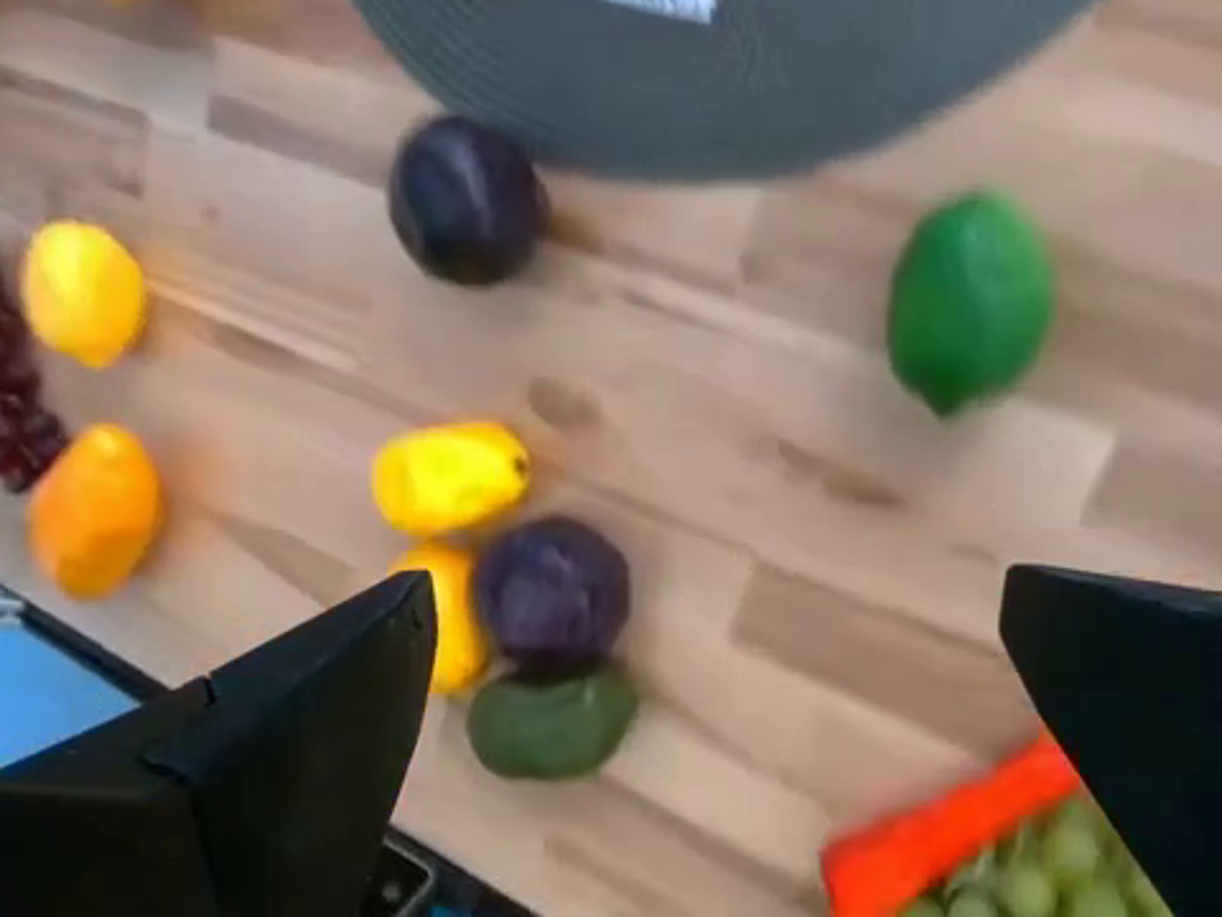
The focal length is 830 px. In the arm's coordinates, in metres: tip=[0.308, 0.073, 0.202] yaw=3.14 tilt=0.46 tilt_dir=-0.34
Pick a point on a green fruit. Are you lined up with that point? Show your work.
Green fruit: at (973, 281)
Where the gripper would land: (928, 399)
Error right in the picture ≈ 0.015 m
Error up in the picture ≈ 0.042 m
Picture right, in the arm's axes = (cos(yaw), sin(yaw)) = (cos(3.14), sin(3.14)) = (-1.000, 0.002)
Picture up, in the arm's axes = (-sin(yaw), cos(yaw)) = (-0.002, -1.000)
Move = error right × picture right + error up × picture up = 0.015 × (-1.000, 0.002) + 0.042 × (-0.002, -1.000) = (-0.015, -0.042) m
New position = tip + move = (0.308, 0.073) + (-0.015, -0.042) = (0.293, 0.031) m
Distance to move = √((-0.015)² + (-0.042)²) = 0.045 m
Lined up (within 0.02 m)? 0.045 ≥ 0.02, so no
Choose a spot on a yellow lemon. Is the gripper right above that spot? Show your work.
Yellow lemon: at (80, 276)
Where the gripper would land: (928, 399)
Error right in the picture ≈ -0.393 m
Error up in the picture ≈ 0.044 m
Picture right, in the arm's axes = (cos(yaw), sin(yaw)) = (cos(3.14), sin(3.14)) = (-1.000, 0.002)
Picture up, in the arm's axes = (-sin(yaw), cos(yaw)) = (-0.002, -1.000)
Move = error right × picture right + error up × picture up = -0.393 × (-1.000, 0.002) + 0.044 × (-0.002, -1.000) = (0.393, -0.045) m
New position = tip + move = (0.308, 0.073) + (0.393, -0.045) = (0.701, 0.028) m
Distance to move = √(0.393² + (-0.045)²) = 0.396 m
Lined up (within 0.02 m)? 0.396 ≥ 0.02, so no
